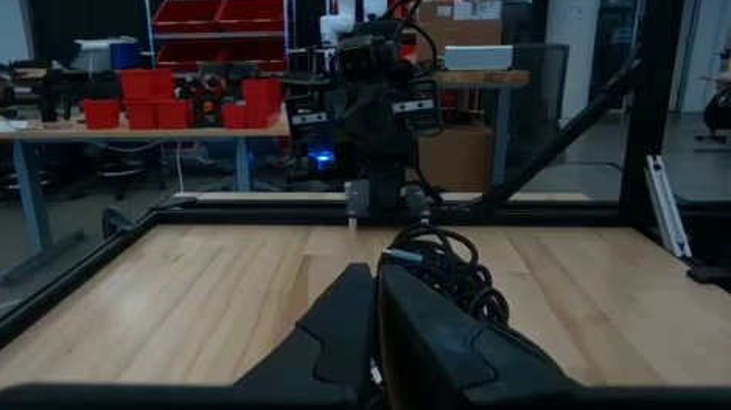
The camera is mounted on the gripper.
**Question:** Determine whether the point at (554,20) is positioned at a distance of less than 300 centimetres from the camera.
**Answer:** No

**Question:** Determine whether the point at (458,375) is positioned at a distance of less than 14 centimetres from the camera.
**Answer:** Yes

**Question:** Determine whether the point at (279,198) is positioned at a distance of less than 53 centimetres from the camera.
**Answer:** No

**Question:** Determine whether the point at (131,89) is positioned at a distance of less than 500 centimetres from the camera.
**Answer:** Yes

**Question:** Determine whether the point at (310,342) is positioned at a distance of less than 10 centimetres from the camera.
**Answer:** Yes

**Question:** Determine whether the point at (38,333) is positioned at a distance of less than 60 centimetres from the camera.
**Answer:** Yes

